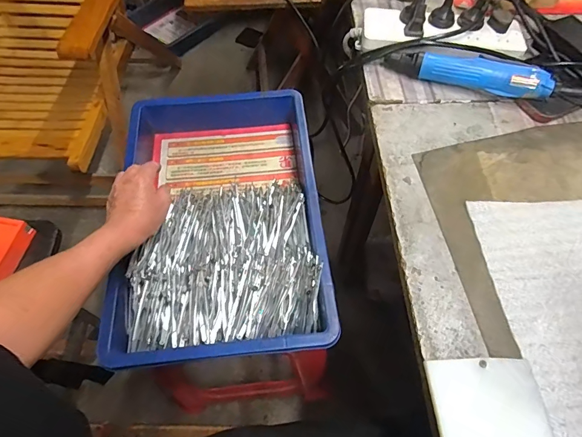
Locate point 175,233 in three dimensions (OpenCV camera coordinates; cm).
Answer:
(-16.6, 2.1, 54.0)

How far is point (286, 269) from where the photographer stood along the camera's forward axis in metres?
0.480

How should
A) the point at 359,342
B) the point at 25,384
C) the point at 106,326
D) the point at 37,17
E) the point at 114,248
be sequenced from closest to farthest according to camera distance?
1. the point at 25,384
2. the point at 114,248
3. the point at 106,326
4. the point at 359,342
5. the point at 37,17

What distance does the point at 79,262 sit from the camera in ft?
1.195

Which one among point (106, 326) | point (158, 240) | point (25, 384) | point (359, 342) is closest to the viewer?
point (25, 384)

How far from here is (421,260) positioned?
39.8 cm

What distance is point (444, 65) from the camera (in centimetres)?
49.1

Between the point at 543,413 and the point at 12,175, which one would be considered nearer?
the point at 543,413

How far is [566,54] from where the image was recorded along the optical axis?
500 millimetres

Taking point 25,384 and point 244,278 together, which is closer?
point 25,384

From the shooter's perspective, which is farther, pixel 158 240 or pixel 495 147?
pixel 158 240

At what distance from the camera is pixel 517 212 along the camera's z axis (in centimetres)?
42.0

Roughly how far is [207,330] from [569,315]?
0.393 meters

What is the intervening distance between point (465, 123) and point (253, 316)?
1.211ft

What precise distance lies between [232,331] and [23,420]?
0.720 feet

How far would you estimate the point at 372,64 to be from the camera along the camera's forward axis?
0.530 m

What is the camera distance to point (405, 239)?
1.343 feet

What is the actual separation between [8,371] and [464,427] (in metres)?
0.375

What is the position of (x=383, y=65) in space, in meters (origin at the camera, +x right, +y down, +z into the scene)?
(0.131, -0.216, 0.533)

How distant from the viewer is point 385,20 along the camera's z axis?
1.756 feet

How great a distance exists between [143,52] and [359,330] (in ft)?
3.469

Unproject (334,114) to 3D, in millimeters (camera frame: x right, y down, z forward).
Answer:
(119, -286, 1034)

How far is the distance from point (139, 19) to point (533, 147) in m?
1.521
